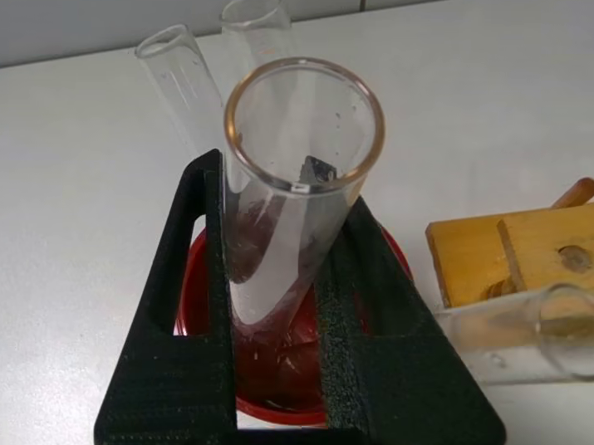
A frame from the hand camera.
What distance separates the surface at (0, 268) from the surface at (17, 296)? Tell me briefly.
They're about 0.9 in apart.
What's the distance from my viewpoint to the surface at (0, 268)? Tell me briefly.
Its depth is about 11.6 in.
Calculate the distance from the surface at (58, 319) to the surface at (67, 85). Tell me briefly.
Looks like 6.5 in.
Estimate the depth separation of the surface at (67, 85) relative to the surface at (17, 296). Tell me briefly.
Roughly 2.4 in farther from the camera.
Is the surface at (575, 116) nearer to the point the photo was taken from than the surface at (9, 411)? Reply YES or NO.
NO.
What distance separates the surface at (58, 319) from the camera? Tell me briefly.
The depth is 11.1 in.
